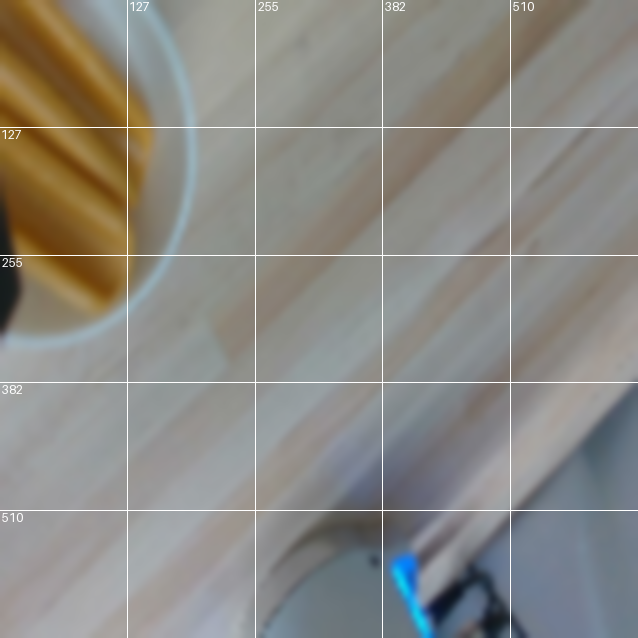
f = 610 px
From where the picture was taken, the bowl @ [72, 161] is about 244 mm away.
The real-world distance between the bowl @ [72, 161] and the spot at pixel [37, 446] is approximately 141 mm.
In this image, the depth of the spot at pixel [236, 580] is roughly 456 mm.
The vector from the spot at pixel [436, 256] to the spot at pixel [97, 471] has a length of 238 mm.
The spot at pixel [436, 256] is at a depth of 421 mm.
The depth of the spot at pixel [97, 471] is 356 mm.
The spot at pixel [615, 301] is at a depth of 565 mm.
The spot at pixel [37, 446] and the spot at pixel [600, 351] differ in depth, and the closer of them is the spot at pixel [37, 446].
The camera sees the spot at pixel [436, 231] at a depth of 411 mm.
